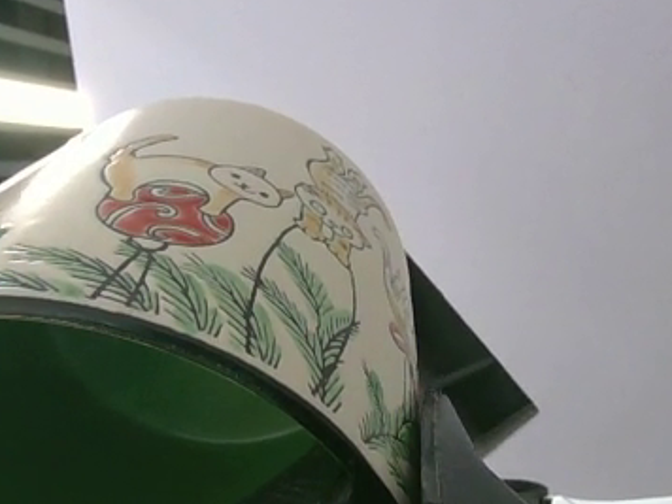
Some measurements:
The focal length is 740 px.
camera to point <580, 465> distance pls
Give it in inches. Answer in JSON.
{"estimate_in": 32.0}
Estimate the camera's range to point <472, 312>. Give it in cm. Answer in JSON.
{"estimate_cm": 82.6}
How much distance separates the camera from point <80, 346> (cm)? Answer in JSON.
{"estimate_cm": 16.9}
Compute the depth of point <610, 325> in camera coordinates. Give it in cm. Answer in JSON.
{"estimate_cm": 78.8}
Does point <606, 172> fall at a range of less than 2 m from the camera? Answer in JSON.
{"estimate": true}
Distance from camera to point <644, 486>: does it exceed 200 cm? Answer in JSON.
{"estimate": false}
